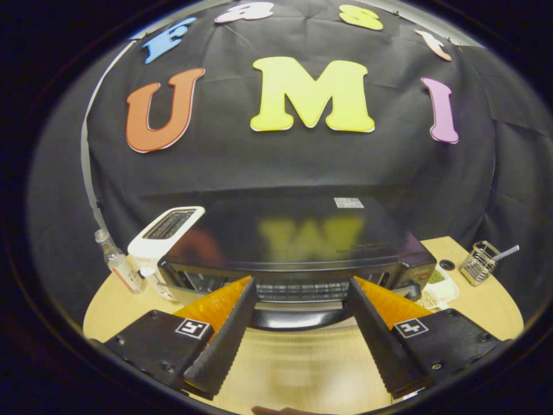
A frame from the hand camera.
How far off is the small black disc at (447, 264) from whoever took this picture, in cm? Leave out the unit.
32
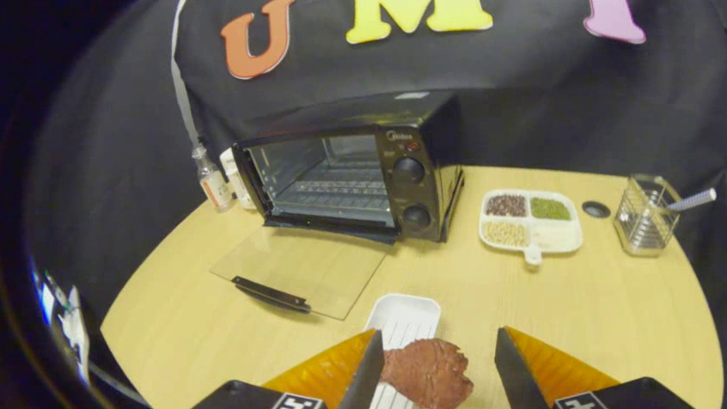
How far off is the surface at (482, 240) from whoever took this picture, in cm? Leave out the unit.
35
